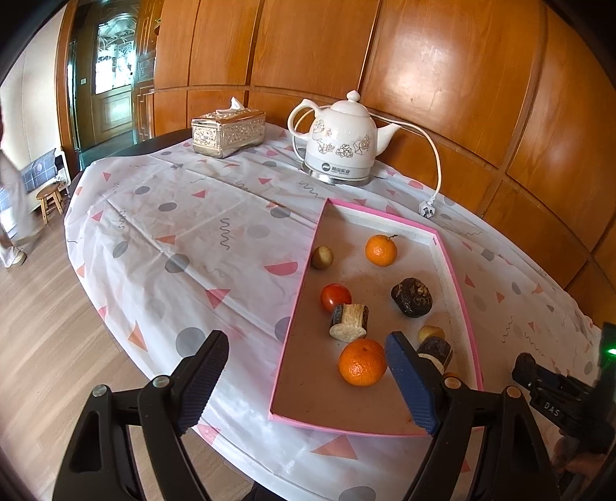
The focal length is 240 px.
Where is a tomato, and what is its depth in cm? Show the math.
Position in the image: (334, 295)
Endpoints: (321, 302), (348, 290)
Size in the image = √((348 - 321)² + (302 - 290)²) = 30 px
Actual size ≈ 2.8 cm
Depth = focal length · actual size / size in the image = 240 · 2.8 / 30 = 22.4 cm
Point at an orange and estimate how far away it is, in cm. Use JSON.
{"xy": [362, 364], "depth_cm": 15.8}
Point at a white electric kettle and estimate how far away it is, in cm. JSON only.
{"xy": [345, 141], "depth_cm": 39.0}
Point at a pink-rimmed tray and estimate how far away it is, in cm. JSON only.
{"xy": [311, 395], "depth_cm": 16.5}
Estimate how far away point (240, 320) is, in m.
0.21
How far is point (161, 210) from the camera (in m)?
0.31
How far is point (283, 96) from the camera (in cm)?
55.4
